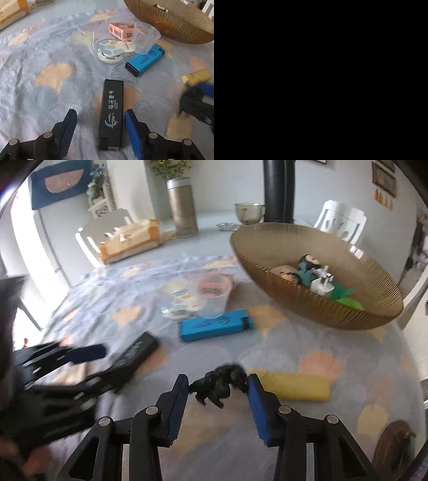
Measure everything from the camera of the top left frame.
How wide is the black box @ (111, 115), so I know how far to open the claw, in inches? 0.9in
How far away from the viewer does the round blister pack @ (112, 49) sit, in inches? 6.7in
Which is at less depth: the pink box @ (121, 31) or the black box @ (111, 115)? the black box
